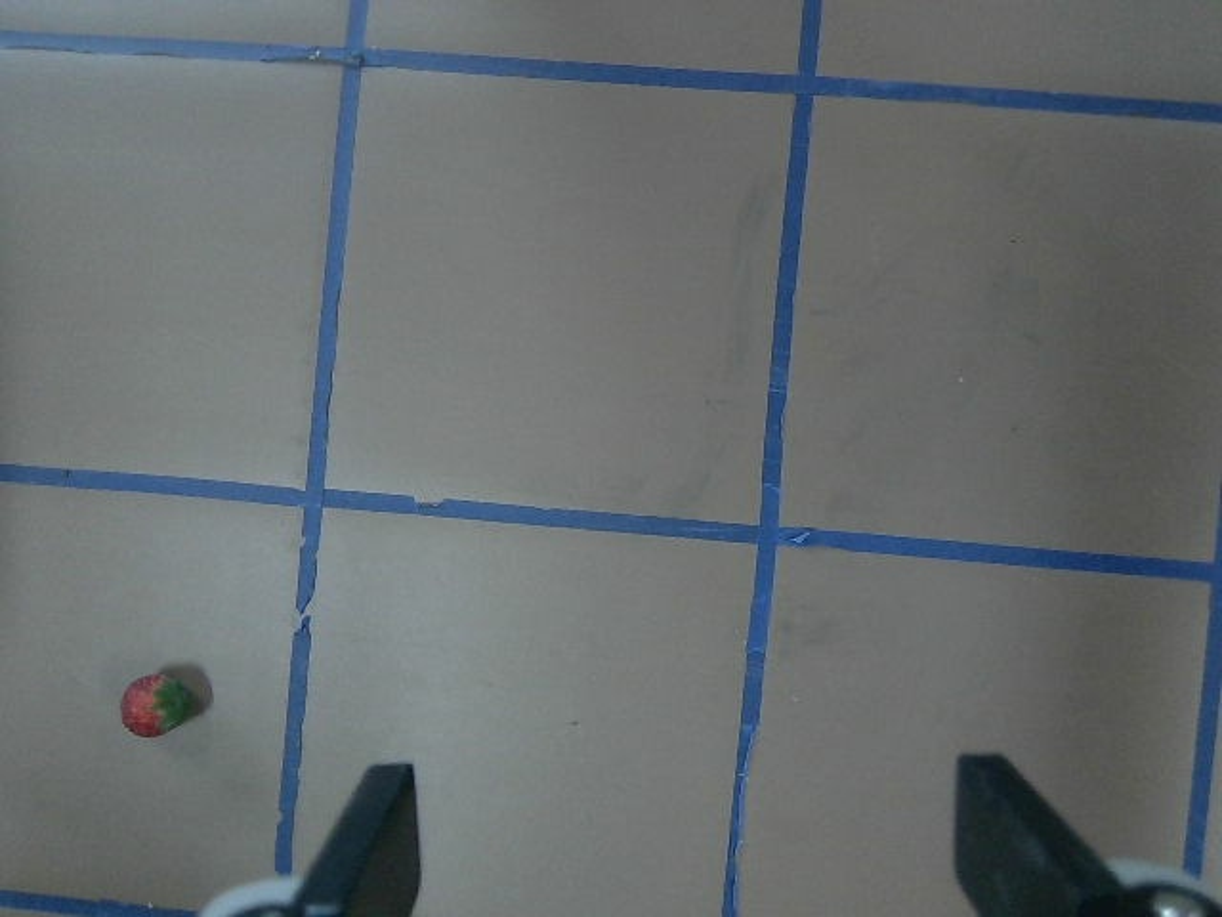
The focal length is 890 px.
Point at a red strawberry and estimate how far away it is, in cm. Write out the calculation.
Position in the image: (159, 702)
Edge pixels: (132, 683), (175, 726)
Size in the image = sqrt((175 - 132)^2 + (726 - 683)^2) = 61 px
True size: about 3.2 cm
Depth = focal length * true size / size in the image = 890 * 3.2 / 61 = 46.7 cm
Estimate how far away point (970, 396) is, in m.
0.46
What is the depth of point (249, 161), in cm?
47.8
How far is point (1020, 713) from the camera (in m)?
0.46
